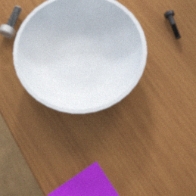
How far off is the bolt at pixel <11, 23> from whoever took this picture in cm?

25.2 cm

Need depth of the bowl at pixel <79, 52> from the camera. (in cm)

25.2 cm

What is the depth value of the point at <168, 138> in cm?

23.7 cm

Which one is more in the foreground, the point at <11, 139> or the point at <81, 1>?

The point at <81, 1>

